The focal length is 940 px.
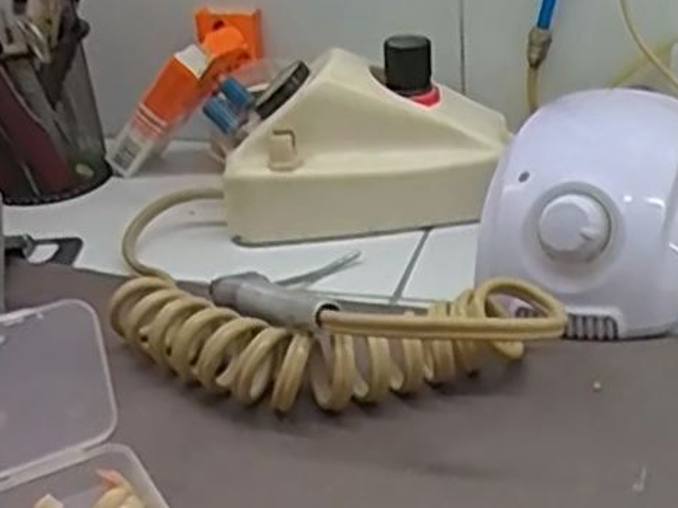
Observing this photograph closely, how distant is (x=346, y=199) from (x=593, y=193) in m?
0.161

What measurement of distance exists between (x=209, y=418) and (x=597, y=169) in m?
0.209

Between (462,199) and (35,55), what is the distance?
0.266m

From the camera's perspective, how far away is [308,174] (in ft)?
1.691

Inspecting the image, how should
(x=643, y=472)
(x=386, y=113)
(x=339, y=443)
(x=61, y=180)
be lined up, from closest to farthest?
(x=643, y=472) → (x=339, y=443) → (x=386, y=113) → (x=61, y=180)

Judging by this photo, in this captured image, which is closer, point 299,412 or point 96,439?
point 96,439

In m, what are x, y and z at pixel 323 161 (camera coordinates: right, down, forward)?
(-0.009, -0.050, 0.520)

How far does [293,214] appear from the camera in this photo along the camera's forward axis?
0.527 m

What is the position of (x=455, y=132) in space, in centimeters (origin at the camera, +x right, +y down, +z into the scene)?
(6.3, -6.6, 51.1)

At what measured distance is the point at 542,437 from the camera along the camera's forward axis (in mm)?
364

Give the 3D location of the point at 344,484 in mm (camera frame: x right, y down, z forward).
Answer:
(2, 86, 353)

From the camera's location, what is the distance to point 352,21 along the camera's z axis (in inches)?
29.25

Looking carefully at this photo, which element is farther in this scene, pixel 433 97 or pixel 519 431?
pixel 433 97

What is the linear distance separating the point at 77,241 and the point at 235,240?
92 millimetres

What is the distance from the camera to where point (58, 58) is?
0.591m

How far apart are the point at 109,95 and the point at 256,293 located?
0.282 metres

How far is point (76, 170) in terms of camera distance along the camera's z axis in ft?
2.007

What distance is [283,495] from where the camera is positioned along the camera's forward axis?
13.66 inches

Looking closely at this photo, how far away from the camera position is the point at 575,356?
15.57 inches

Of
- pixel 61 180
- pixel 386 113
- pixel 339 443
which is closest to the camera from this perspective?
pixel 339 443

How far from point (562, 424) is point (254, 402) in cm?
12.6

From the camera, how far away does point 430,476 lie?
35.2 cm

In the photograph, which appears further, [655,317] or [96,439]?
[655,317]
